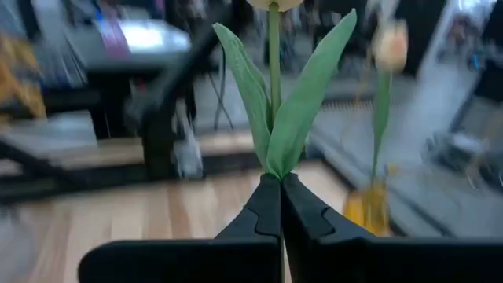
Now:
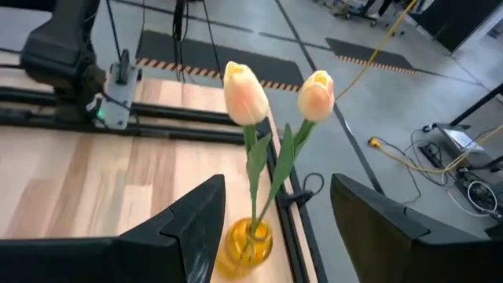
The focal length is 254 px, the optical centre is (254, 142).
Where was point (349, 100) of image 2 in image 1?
[352, 139]
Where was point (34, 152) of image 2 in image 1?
[136, 207]
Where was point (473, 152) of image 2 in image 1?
[484, 150]
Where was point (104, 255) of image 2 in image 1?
on the gripper
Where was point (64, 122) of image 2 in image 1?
[152, 177]
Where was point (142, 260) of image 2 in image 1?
on the gripper
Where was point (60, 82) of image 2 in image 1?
[156, 133]
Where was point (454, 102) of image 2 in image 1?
[441, 116]
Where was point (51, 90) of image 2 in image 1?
[131, 159]
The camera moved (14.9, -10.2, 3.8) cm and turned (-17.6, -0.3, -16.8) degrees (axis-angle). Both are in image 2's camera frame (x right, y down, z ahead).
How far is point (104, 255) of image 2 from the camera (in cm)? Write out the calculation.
Match in image 1: it moves with the camera, so can't triangulate
Depth ~ 3.4 cm
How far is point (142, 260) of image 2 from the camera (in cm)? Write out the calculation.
Match in image 1: it moves with the camera, so can't triangulate
Depth ~ 4.2 cm
